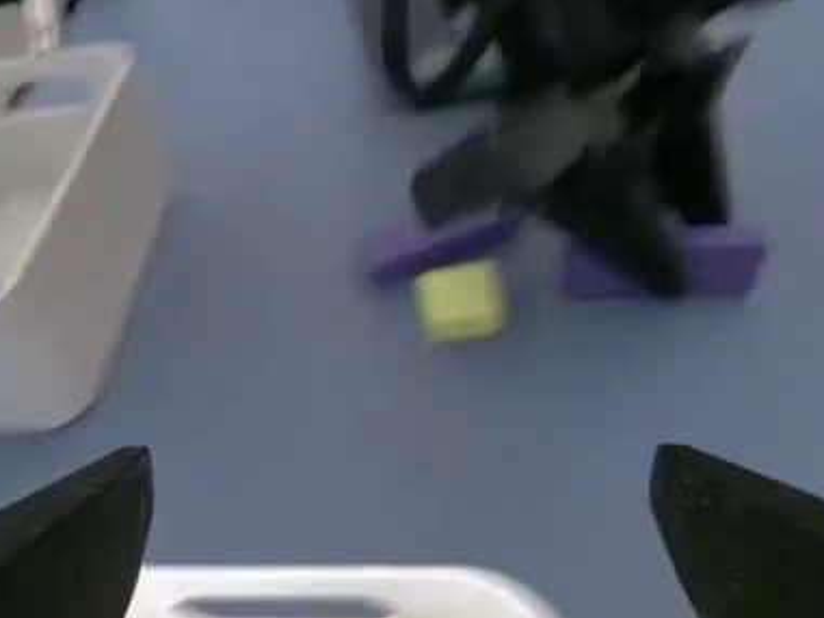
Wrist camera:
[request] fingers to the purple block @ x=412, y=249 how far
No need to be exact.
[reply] About 22 centimetres.
